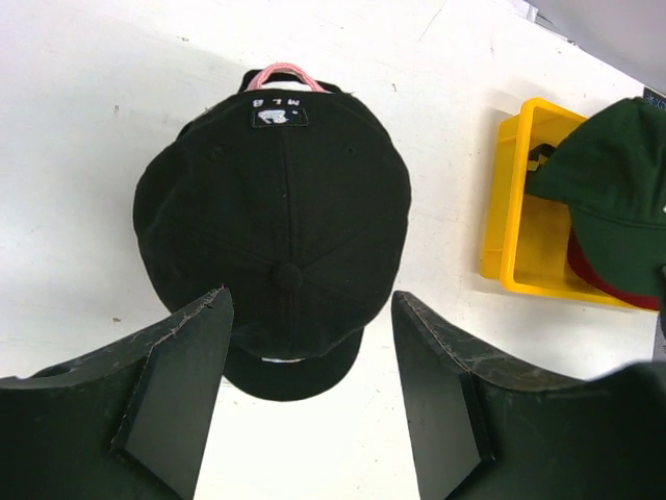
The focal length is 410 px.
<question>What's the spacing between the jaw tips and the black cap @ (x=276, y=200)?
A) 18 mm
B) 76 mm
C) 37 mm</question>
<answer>B</answer>
